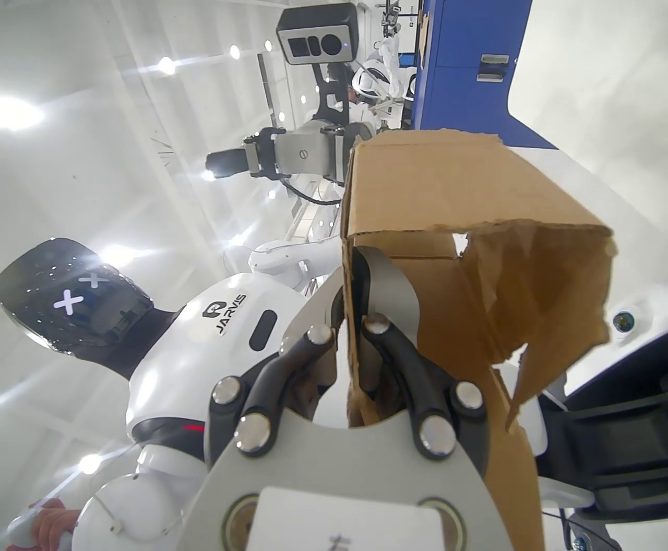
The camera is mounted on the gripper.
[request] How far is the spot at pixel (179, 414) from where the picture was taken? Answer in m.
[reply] approx. 0.29 metres
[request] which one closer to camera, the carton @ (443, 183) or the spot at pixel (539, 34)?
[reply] the carton @ (443, 183)
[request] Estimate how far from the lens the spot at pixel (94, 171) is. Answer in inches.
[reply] approx. 103 inches
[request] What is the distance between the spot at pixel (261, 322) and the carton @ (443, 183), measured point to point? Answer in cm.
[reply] approx. 35 centimetres
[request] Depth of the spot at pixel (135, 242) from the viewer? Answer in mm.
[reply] approx. 3142 millimetres
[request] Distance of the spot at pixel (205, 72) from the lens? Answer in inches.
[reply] approx. 148 inches
